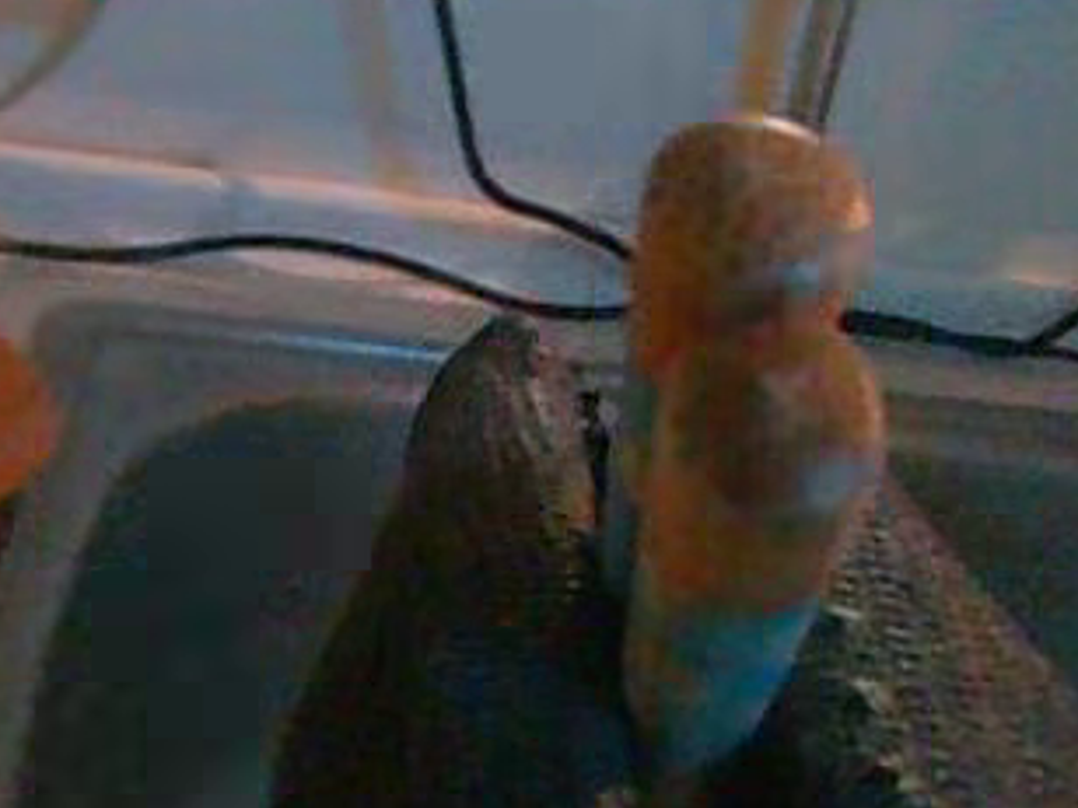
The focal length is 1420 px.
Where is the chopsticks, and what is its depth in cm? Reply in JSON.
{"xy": [736, 397], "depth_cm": 5.6}
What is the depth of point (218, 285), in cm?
52.6
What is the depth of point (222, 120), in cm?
53.5
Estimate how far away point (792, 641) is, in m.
0.061
